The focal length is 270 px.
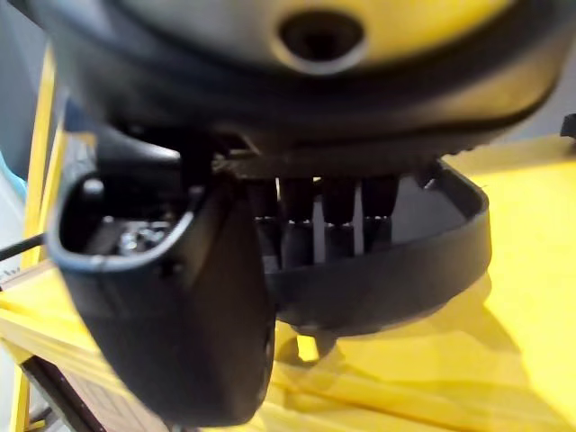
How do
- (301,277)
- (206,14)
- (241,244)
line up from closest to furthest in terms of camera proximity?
(206,14) < (241,244) < (301,277)

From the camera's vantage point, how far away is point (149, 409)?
6.8 cm

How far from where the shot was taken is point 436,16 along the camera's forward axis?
0.044m

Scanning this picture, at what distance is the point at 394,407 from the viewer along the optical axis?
0.088 meters

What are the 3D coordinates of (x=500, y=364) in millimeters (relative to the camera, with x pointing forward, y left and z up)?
(111, -86, -59)

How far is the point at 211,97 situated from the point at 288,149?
1.9 cm

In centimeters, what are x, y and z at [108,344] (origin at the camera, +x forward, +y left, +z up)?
(6.0, 4.1, -2.7)

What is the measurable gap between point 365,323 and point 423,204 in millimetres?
75

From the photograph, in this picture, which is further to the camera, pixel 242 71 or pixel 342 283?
pixel 342 283

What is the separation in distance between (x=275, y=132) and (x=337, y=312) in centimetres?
7.4

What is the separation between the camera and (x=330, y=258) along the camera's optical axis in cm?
10.0

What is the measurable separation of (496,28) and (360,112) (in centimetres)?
2.5

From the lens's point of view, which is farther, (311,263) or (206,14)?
(311,263)

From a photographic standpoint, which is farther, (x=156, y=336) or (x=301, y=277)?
(x=301, y=277)

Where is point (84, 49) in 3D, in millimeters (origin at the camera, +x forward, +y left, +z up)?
(51, 40, 33)

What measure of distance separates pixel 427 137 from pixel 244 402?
0.081 meters

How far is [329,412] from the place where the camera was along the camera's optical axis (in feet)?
0.293

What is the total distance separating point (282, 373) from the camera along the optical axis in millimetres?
102

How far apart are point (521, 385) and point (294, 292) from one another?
9.2 centimetres

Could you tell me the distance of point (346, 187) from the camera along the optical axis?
9.8 cm

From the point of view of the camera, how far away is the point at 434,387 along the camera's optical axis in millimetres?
95

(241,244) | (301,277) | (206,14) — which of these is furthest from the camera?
(301,277)

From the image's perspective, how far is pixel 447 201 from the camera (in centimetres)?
14.7
